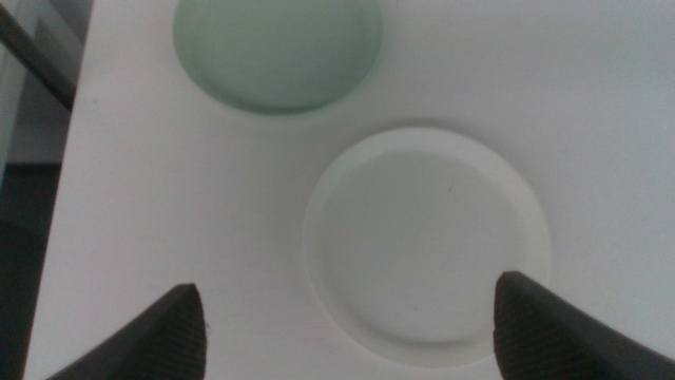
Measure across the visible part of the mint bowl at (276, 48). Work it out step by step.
Actual size ≈ 17.8 cm
Opposite edges: (178, 57), (375, 57)
Size in pixels = 375 − 178 = 197 px
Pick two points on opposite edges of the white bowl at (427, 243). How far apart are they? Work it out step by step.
Actual size ≈ 19.6 cm
Opposite edges: (352, 338), (493, 152)
Size in pixels = √((493 − 352)² + (338 − 152)²) = 233 px
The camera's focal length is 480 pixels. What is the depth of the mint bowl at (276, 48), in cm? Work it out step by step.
Distance = focal length × actual size ÷ size in pixels = 480 × 17.8 ÷ 197 = 43.4 cm
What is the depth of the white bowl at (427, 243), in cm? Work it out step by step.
Distance = focal length × actual size ÷ size in pixels = 480 × 19.6 ÷ 233 = 40.4 cm
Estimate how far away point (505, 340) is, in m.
0.112
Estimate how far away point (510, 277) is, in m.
0.112
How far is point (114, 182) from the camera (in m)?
0.400
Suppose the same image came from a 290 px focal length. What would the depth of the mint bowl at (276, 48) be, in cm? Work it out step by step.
Distance = focal length × actual size ÷ size in pixels = 290 × 17.8 ÷ 197 = 26.2 cm
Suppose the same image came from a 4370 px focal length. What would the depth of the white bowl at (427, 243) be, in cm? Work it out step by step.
Distance = focal length × actual size ÷ size in pixels = 4370 × 19.6 ÷ 233 = 367.6 cm
